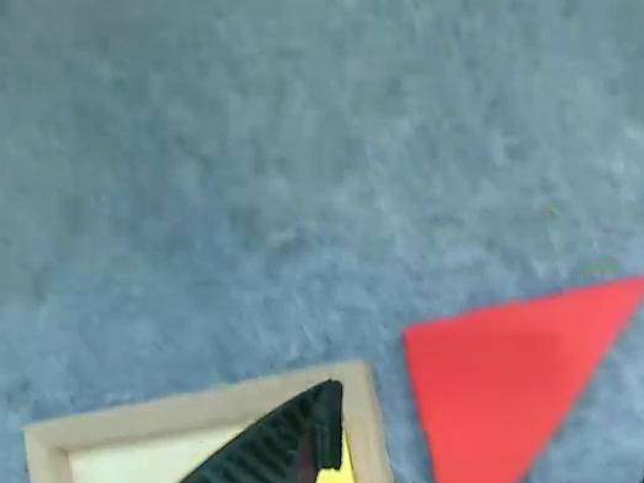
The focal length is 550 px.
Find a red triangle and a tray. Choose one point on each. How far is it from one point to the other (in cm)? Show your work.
Red triangle: pixel (511, 368), depth ~ 16.0 cm
Tray: pixel (204, 410), depth ~ 17.7 cm
Offset across the image ~ 9.6 cm
Depth offset = 17.7 - 16.0 = 1.7 cm
Total distance = sqrt(offset across the image**2 + depth offset**2) = sqrt(9.6**2 + 1.7**2) = 9.7 cm
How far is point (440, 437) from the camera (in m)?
0.165
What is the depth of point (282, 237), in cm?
18.0
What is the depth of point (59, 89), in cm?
20.1
